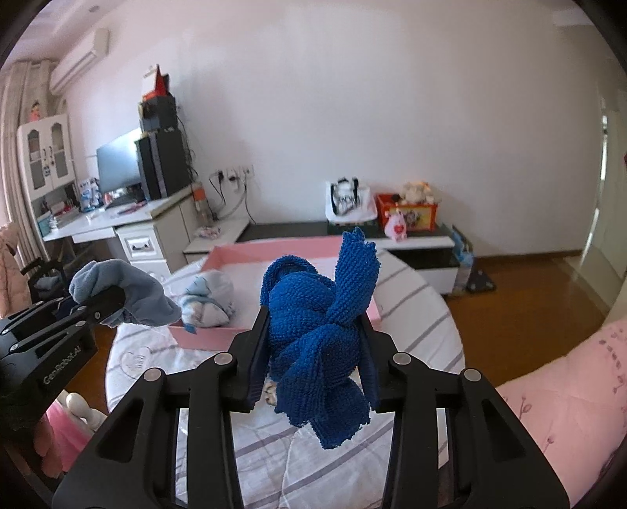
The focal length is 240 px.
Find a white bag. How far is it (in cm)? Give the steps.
Location: (349, 200)
Endpoints: (325, 201), (374, 199)
Span in the image = √((374 − 325)² + (201 − 199)²) = 49 px
Actual span ≈ 26.4 cm
Distance = focal length × actual span ÷ span in the image = 240 × 26.4 ÷ 49 = 129.3 cm
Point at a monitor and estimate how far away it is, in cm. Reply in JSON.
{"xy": [118, 168], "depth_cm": 113.8}
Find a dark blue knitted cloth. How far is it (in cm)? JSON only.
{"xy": [312, 334], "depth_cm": 8.7}
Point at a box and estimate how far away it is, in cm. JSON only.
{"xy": [419, 216], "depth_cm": 123.0}
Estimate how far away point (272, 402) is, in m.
0.22
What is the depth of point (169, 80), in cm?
95.4
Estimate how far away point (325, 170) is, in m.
1.30
